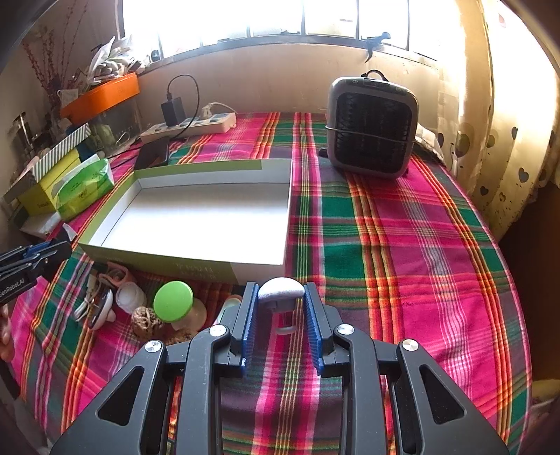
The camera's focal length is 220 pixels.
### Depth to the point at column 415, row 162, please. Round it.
31 centimeters

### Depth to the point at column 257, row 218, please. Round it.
23 centimeters

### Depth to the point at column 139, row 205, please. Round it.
26 centimeters

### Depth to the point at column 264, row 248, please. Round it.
20 centimeters

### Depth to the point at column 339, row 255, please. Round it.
19 centimeters

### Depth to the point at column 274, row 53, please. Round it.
40 centimeters

